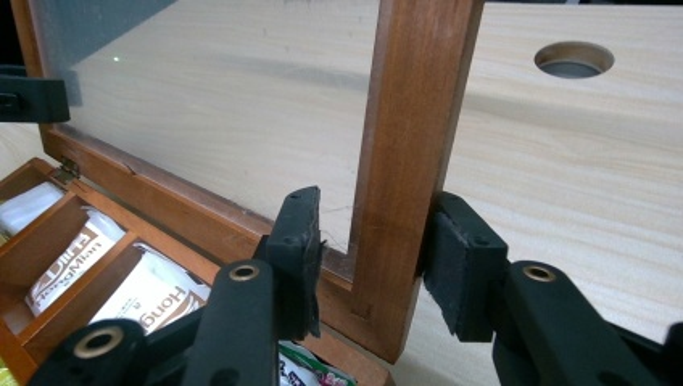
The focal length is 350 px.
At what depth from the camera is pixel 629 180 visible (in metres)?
0.184

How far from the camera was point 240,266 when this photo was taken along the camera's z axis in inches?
2.75

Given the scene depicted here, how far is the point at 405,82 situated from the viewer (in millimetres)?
75

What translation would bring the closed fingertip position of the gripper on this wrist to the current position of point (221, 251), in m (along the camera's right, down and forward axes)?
(-0.056, 0.017, 0.025)

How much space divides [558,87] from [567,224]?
0.376 feet

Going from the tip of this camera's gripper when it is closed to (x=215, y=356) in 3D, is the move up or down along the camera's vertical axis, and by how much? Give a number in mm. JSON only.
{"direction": "down", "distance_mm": 16}

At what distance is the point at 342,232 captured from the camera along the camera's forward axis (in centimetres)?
9.9

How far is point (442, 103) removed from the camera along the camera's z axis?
73 mm

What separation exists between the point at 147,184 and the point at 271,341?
142mm

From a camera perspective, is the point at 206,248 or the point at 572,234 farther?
the point at 572,234

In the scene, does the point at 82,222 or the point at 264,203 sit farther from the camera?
the point at 82,222

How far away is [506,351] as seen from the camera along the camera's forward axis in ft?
0.229

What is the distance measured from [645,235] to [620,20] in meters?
0.203

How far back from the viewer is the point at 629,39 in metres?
0.256

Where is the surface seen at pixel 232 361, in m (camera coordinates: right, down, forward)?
(-0.015, 0.023, 0.048)

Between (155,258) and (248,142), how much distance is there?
7.5cm

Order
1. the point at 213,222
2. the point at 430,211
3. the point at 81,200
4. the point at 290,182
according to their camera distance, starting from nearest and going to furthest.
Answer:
the point at 430,211
the point at 290,182
the point at 213,222
the point at 81,200

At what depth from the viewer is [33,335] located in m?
0.138

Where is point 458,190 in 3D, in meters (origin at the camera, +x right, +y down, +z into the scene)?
(0.068, -0.001, 0.203)

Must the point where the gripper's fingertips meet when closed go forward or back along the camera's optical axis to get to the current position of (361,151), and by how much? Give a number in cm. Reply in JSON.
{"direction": "back", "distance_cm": 2.4}

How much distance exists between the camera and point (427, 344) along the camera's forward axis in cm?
15.4

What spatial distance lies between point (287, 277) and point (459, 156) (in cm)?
17.3

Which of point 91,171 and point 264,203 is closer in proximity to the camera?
point 264,203

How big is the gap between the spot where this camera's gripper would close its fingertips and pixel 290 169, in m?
0.029

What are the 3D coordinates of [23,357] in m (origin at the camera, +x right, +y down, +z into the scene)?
(-0.120, 0.062, 0.132)

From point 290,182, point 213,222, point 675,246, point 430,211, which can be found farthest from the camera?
point 675,246

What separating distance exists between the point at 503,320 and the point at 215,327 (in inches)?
2.17
